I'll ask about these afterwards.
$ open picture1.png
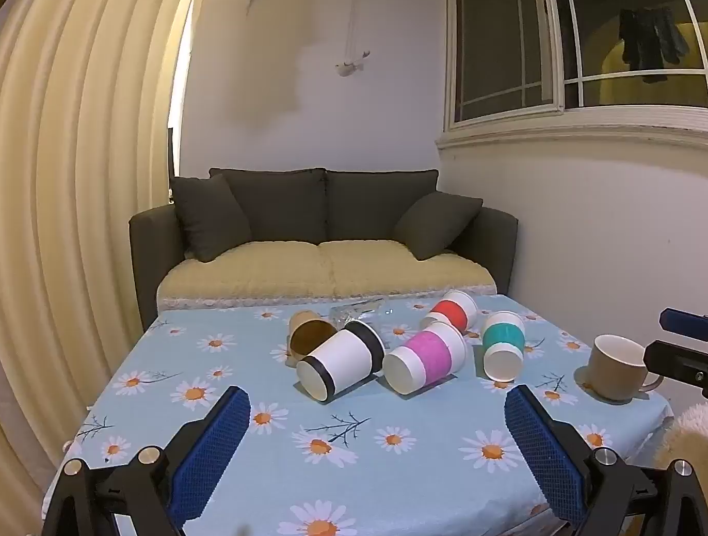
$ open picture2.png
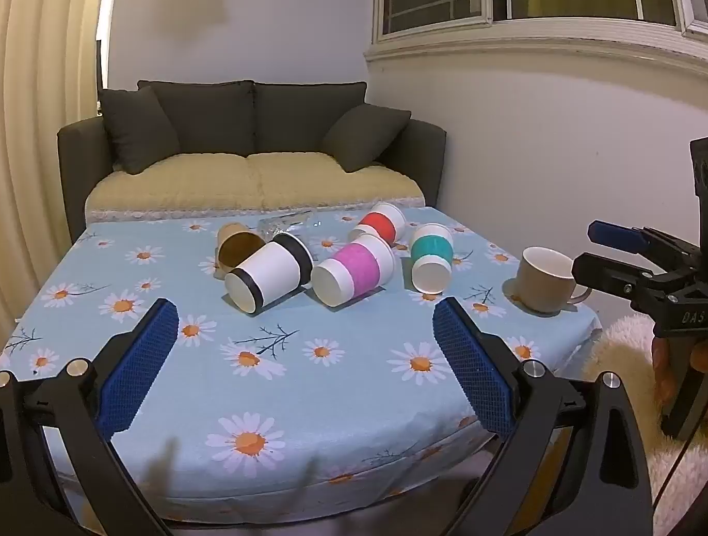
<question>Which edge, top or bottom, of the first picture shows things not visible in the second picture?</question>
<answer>Top.</answer>
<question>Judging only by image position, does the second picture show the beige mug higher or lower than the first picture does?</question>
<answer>Higher.</answer>
